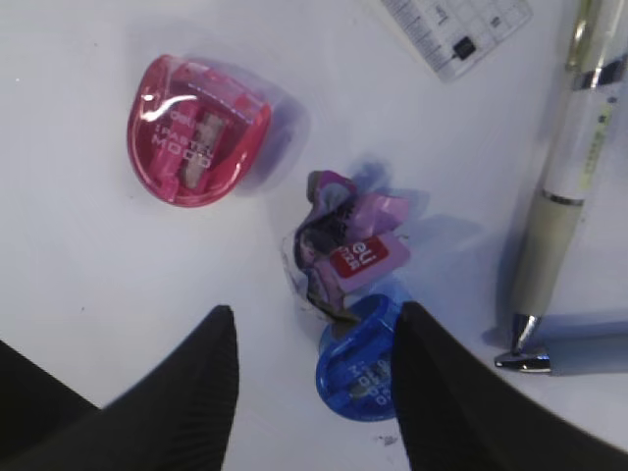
width of the pink sharpener @ column 196, row 132:
4 cm
distance camera to the crumpled paper scrap @ column 339, row 251:
14 cm
